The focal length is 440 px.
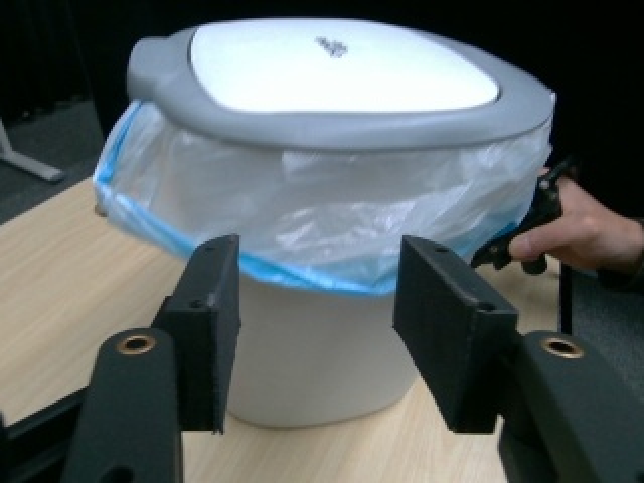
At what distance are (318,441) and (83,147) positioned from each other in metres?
2.167

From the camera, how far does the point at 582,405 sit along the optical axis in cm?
5.8

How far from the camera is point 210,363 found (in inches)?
2.85

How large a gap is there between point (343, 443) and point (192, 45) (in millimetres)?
293

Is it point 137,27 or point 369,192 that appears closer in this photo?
point 369,192

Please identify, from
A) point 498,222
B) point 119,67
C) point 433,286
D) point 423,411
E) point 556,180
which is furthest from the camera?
point 119,67

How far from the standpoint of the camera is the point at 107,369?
5.8cm

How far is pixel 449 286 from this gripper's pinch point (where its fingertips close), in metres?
0.039

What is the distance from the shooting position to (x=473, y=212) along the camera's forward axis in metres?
0.200

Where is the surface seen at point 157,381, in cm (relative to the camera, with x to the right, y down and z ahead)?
(-2.2, 1.9, 5.7)

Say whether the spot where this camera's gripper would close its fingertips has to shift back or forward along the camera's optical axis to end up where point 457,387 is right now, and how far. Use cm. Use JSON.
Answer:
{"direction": "back", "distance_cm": 3.5}

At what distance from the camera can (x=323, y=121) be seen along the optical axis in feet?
0.575

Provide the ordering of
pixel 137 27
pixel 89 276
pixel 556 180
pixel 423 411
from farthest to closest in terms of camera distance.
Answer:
pixel 137 27, pixel 89 276, pixel 556 180, pixel 423 411

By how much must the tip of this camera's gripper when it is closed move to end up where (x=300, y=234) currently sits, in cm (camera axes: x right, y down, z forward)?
(-0.9, -0.9, 7.3)

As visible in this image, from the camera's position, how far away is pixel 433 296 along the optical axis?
0.087m

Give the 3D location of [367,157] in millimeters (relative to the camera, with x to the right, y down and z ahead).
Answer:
(18, -34, 181)

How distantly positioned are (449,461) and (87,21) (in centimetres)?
153.2

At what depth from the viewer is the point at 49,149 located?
2006mm

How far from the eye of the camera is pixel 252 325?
0.831 ft

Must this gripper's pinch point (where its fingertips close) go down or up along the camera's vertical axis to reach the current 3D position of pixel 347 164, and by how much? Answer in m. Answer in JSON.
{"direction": "up", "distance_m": 0.038}

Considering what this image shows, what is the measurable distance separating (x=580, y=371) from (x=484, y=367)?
0.015m

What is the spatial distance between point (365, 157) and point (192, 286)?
0.119 m

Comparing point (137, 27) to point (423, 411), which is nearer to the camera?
point (423, 411)

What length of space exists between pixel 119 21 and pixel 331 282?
1.418 metres

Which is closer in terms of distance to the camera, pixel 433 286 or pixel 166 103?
pixel 433 286

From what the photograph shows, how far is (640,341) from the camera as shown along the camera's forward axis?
140.1 centimetres

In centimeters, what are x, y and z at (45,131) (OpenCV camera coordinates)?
(-146.0, -58.0, 215.8)
